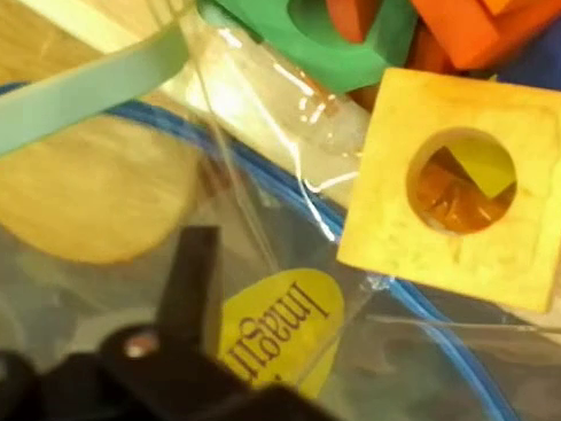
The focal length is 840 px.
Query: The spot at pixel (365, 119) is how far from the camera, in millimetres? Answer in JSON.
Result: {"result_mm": 338}
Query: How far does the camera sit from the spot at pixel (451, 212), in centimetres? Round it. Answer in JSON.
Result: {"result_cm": 35}
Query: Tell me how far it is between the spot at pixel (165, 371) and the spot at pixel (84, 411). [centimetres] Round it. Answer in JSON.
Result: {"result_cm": 1}
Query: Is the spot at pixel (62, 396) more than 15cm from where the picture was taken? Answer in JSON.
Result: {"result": false}
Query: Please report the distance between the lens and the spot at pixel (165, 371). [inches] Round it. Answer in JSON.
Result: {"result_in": 4}
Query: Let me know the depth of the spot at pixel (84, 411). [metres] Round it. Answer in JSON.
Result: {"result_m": 0.11}
